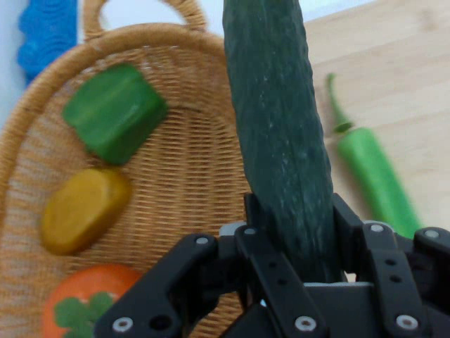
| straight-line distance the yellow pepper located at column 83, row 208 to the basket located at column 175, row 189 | 8.1 cm. |
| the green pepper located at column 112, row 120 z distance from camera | 34.5 cm. |
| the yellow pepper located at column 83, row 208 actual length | 8.6 cm. |
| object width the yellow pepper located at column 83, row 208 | 5.8 cm. |
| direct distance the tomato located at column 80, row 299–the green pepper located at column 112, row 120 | 14.0 cm. |
